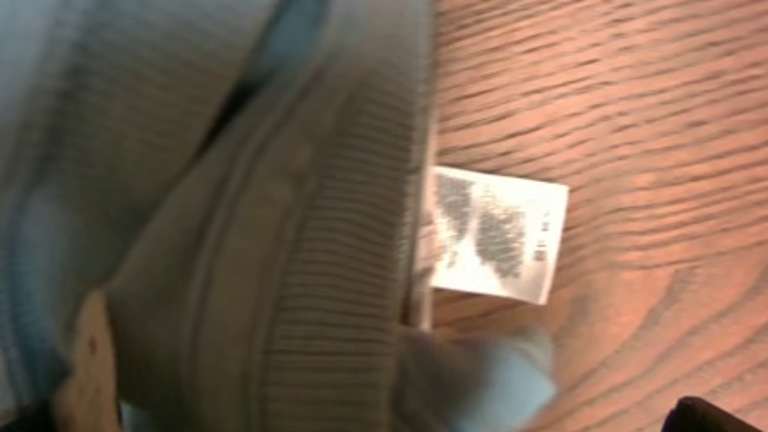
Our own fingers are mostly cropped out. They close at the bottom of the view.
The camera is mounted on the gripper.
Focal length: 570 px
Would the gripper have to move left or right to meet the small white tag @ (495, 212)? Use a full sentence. Relative to the gripper, the small white tag @ (495, 212) is on the right.
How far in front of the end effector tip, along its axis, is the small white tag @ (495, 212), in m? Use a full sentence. For the fingertips to be even with the small white tag @ (495, 212), the arm must advance 0.076 metres.
